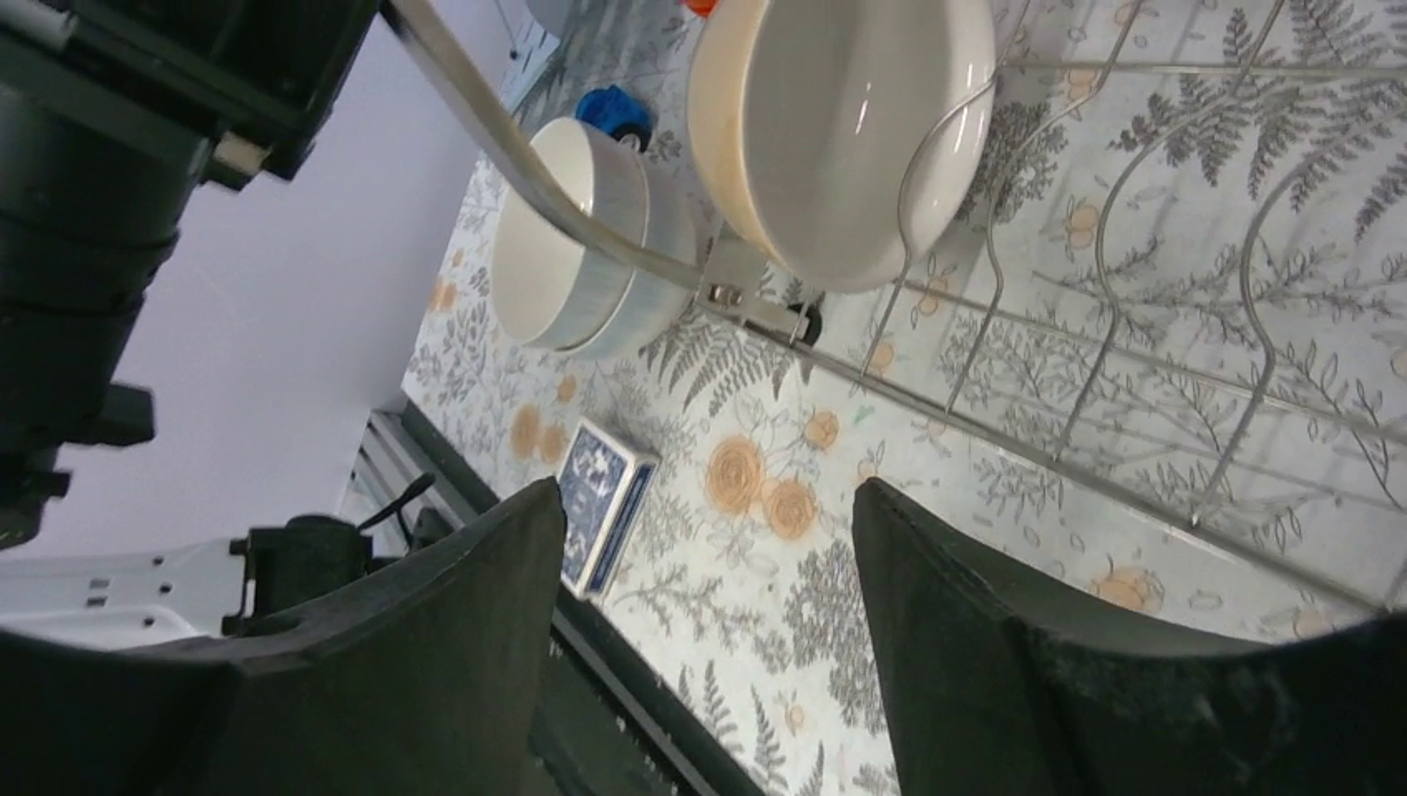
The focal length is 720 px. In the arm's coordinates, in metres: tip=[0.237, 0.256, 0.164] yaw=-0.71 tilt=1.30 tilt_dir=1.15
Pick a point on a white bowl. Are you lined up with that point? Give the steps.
White bowl: pixel (559, 282)
Going straight down, the gripper lands at: (1030, 549)
Error right in the image ≈ -0.167 m
Error up in the image ≈ 0.133 m
Image right, in the arm's axes = (cos(yaw), sin(yaw)) = (cos(-0.71), sin(-0.71)) = (0.758, -0.652)
Image up, in the arm's axes = (-sin(yaw), cos(yaw)) = (0.652, 0.758)
Move = error right · image right + error up · image up = -0.167 · (0.758, -0.652) + 0.133 · (0.652, 0.758) = (-0.040, 0.210) m
Goal = tip + move = (0.237, 0.256) + (-0.040, 0.210) = (0.197, 0.466) m
Length of the move = √((-0.040)² + 0.210²) = 0.214 m
Lined up (within 0.02 m)? 0.214 ≥ 0.02, so no
